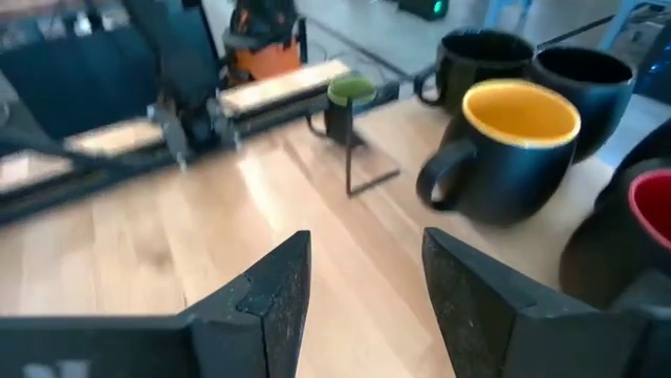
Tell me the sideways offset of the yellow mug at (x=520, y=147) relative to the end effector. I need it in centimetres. Right by 12.2 cm.
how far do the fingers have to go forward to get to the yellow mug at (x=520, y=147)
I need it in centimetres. Roughly 14.3 cm.
